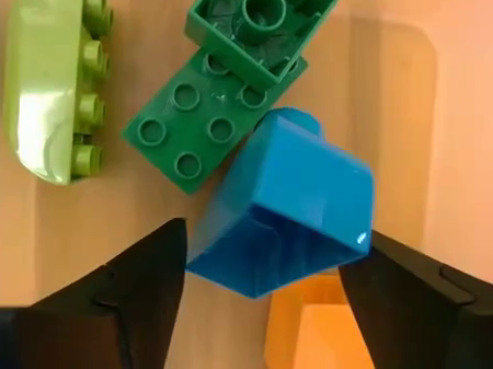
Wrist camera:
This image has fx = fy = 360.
Operator: How distant is the blue brick located at (284, 207) from the gripper fingertips?
Robot: About 3 centimetres.
Operator: How far is the light green brick located at (53, 79) laterally from where the fingertips are?
Robot: 6 centimetres to the left.
Operator: How far does the camera sit from the light green brick located at (53, 79)?
Robot: About 10 centimetres.
Operator: How far above or below the gripper's pointing line is the light green brick located at (53, 79) in the wrist camera image?
Robot: 5 centimetres up.
